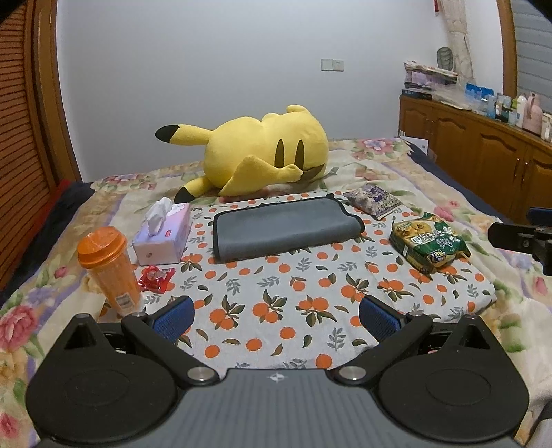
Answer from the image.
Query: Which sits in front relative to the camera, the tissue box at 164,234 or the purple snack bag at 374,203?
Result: Going with the tissue box.
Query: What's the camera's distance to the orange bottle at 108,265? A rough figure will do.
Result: Roughly 29 centimetres.
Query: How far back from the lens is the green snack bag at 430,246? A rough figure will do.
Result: Close to 41 centimetres.
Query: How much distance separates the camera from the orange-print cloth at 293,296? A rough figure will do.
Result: Roughly 39 centimetres.
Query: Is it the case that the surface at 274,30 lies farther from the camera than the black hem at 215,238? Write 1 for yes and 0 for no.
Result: 1
